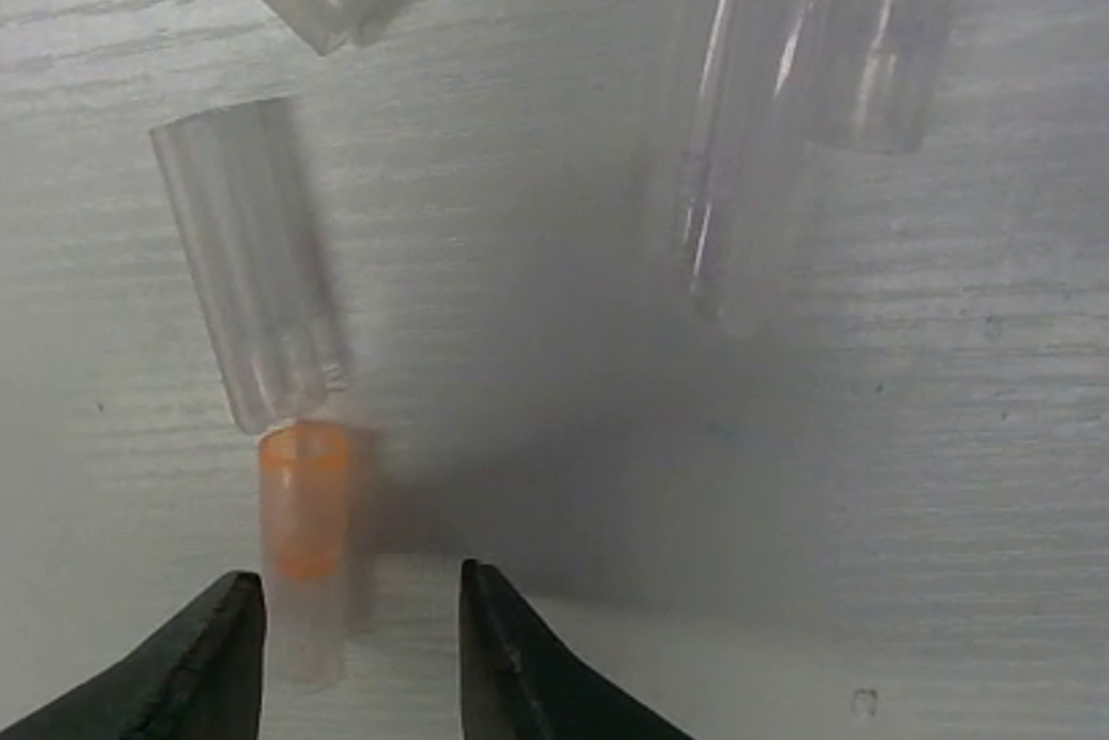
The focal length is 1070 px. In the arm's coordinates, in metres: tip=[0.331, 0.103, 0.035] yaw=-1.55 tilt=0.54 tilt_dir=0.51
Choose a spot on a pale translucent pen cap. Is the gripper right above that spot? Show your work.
Pale translucent pen cap: pixel (233, 163)
Going straight down, the gripper lands at: (379, 556)
Offset right in the picture ≈ -0.018 m
Offset up in the picture ≈ 0.056 m
Picture right, in the arm's axes = (cos(yaw), sin(yaw)) = (cos(-1.55), sin(-1.55)) = (0.021, -1.000)
Picture up, in the arm's axes = (-sin(yaw), cos(yaw)) = (1.000, 0.021)
Move = offset right × picture right + offset up × picture up = -0.018 × (0.021, -1.000) + 0.056 × (1.000, 0.021) = (0.056, 0.019) m
New position = tip + move = (0.331, 0.103) + (0.056, 0.019) = (0.387, 0.122) m
Distance to move = √(0.056² + 0.019²) = 0.059 m
Lined up (within 0.02 m)? 0.059 ≥ 0.02, so no
